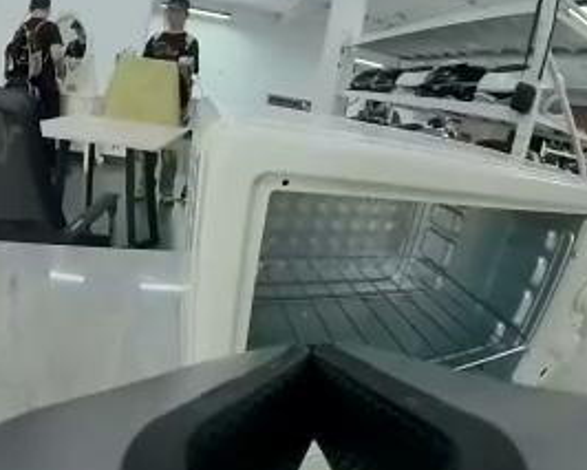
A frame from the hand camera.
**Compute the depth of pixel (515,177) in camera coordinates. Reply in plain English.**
I'd say 173 mm.

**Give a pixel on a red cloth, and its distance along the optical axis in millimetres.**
I don't see the red cloth anywhere in the frame.

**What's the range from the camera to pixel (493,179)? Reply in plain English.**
Maybe 168 mm.

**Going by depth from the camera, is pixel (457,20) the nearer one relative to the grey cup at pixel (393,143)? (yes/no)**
I can't answer that: there isn't a grey cup in the photo.

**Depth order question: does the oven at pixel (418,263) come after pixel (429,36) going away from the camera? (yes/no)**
no

